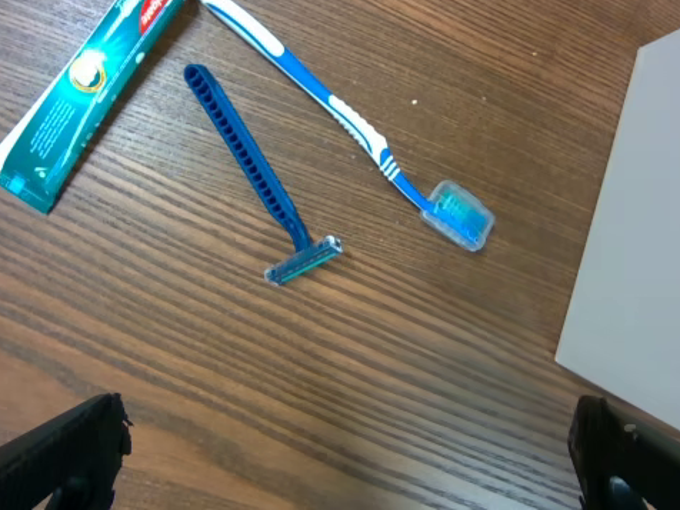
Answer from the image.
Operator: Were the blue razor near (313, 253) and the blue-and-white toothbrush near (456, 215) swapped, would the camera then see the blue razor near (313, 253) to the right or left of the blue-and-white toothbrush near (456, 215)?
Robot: Right.
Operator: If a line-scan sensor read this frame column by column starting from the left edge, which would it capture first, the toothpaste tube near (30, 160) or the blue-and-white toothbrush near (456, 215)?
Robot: The toothpaste tube.
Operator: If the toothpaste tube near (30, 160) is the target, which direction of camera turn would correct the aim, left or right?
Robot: Left.
